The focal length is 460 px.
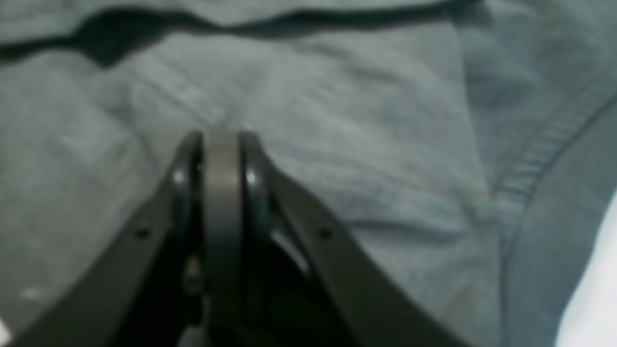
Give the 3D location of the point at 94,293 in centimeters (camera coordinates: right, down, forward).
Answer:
(-3.2, 1.8, 6.3)

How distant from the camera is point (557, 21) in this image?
194 mm

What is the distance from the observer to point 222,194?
93 millimetres

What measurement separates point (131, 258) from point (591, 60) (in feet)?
0.613

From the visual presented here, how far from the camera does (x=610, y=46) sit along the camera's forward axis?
196mm

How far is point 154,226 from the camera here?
0.266 feet

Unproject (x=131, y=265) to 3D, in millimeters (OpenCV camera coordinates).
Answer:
(-29, 15, 70)

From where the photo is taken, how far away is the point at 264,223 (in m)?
0.092

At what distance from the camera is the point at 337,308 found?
6.7cm

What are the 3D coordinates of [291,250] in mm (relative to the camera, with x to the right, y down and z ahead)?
(-4, 14, 85)

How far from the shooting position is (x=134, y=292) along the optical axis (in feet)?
0.211

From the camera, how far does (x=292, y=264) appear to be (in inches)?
3.28

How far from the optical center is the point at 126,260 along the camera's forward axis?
72 mm
